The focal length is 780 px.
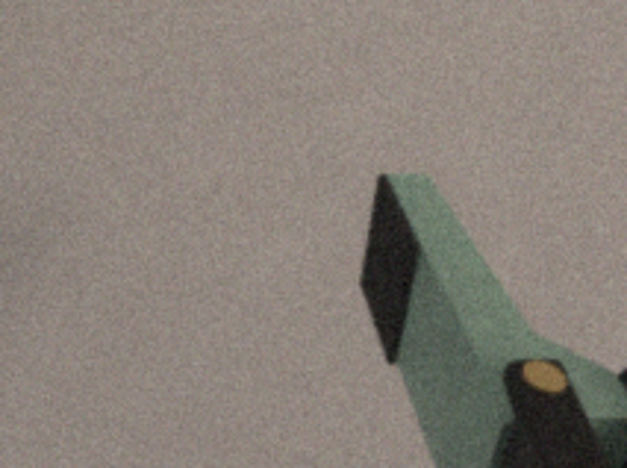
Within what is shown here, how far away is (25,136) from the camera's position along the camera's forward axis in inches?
7.64

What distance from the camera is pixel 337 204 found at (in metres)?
0.226

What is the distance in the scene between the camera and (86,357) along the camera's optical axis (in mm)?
242

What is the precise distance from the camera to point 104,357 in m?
0.243

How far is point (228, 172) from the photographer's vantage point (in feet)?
0.698

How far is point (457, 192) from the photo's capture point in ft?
0.760

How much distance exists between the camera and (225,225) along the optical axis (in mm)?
223

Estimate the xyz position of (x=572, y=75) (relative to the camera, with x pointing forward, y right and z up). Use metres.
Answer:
(0.216, 0.067, 0.043)

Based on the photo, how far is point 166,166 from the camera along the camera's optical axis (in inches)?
8.18

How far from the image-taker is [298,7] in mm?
189
